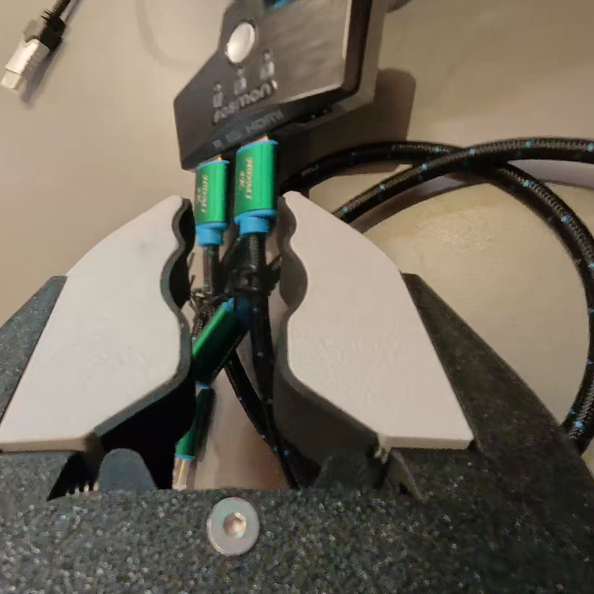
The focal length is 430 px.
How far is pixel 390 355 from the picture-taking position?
0.081m

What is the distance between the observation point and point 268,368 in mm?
144

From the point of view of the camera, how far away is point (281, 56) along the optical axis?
0.437 ft

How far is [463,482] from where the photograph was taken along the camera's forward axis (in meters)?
0.066

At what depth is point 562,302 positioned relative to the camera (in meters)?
0.137

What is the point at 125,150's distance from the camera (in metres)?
0.207
